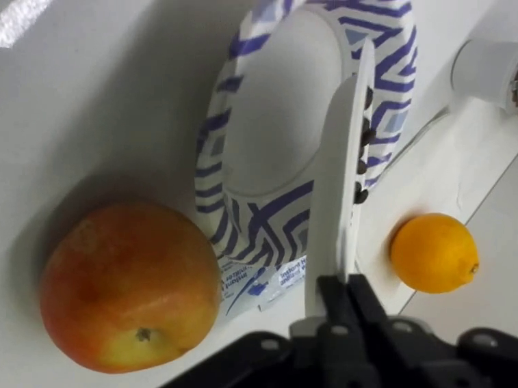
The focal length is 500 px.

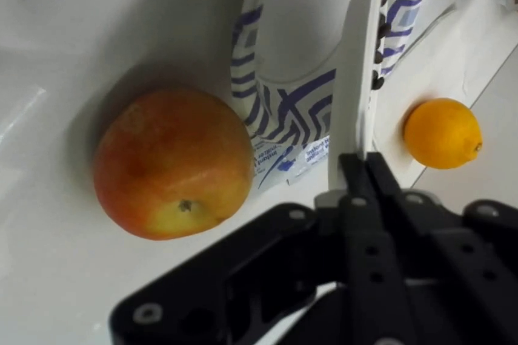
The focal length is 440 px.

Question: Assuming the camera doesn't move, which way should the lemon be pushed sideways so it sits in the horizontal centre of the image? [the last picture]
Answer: Left

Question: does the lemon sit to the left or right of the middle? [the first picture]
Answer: Right

